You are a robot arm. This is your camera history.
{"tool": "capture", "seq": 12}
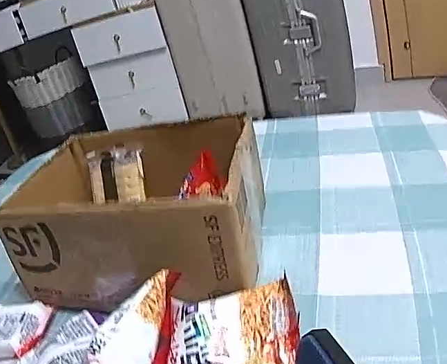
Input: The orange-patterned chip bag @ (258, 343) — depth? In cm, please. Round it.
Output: approx. 28cm
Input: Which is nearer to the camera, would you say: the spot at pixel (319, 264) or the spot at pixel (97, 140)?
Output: the spot at pixel (319, 264)
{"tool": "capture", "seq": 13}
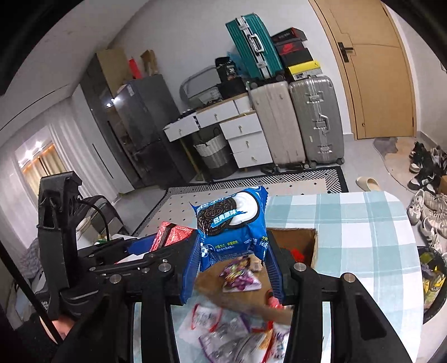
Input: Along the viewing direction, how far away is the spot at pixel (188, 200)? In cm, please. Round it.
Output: approx. 200cm
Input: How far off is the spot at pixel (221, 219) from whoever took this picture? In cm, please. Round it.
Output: approx. 11cm
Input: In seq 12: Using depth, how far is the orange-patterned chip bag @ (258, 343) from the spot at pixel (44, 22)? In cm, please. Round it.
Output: approx. 184cm
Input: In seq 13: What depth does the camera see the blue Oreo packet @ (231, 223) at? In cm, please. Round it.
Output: approx. 11cm
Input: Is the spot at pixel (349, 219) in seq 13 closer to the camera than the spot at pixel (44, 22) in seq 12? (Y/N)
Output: Y
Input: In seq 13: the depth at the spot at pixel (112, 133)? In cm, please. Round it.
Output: approx. 239cm
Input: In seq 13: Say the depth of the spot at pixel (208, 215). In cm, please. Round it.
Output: approx. 12cm
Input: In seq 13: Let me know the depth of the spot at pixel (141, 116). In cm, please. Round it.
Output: approx. 184cm
